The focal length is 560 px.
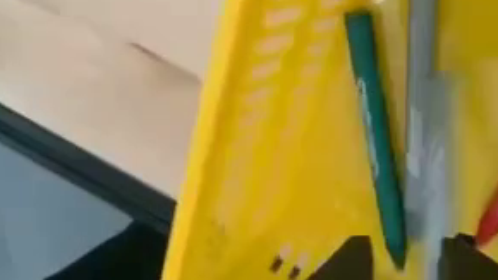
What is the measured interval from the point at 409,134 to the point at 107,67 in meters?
0.114

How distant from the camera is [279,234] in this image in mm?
202

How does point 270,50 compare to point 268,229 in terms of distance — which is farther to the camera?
point 268,229

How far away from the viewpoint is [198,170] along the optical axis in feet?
0.456

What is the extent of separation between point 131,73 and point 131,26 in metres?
0.017

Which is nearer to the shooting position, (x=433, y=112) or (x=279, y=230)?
(x=433, y=112)

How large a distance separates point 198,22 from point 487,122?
0.320 ft

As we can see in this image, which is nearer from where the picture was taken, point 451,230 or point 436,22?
point 436,22

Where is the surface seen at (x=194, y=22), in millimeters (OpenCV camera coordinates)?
(-16, -38, 190)

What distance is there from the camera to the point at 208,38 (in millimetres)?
190

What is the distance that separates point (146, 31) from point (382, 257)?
0.367 feet

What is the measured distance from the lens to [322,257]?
201 mm

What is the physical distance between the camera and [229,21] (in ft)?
0.386

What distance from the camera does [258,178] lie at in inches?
6.74

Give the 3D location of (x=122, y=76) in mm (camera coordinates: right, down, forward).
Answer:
(-44, -23, 214)

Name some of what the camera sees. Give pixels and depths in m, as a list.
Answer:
- grey crayon (433, 110): 0.157 m

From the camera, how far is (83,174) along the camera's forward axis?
0.246 meters

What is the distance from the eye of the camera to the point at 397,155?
0.173m
